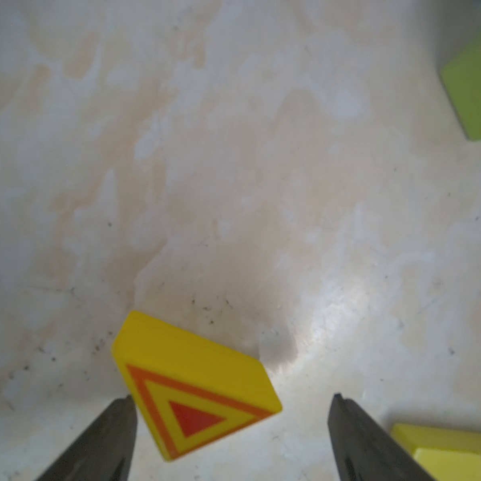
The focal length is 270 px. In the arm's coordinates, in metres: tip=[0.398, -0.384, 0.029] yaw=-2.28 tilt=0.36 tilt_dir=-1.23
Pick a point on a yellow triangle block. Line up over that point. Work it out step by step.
Yellow triangle block: at (193, 387)
Where the gripper would land: (221, 390)
Offset right in the picture: about -0.012 m
Offset up in the picture: about 0.019 m
Picture right, in the arm's axes = (cos(yaw), sin(yaw)) = (cos(-2.28), sin(-2.28)) = (-0.651, -0.759)
Picture up, in the arm's axes = (-sin(yaw), cos(yaw)) = (0.759, -0.651)
Move = offset right * picture right + offset up * picture up = -0.012 * (-0.651, -0.759) + 0.019 * (0.759, -0.651) = (0.022, -0.003) m
New position = tip + move = (0.398, -0.384) + (0.022, -0.003) = (0.420, -0.387) m
Length of the move = sqrt(0.022^2 + (-0.003)^2) = 0.022 m
Already lined up (within 0.02 m)? 0.022 >= 0.02, so no
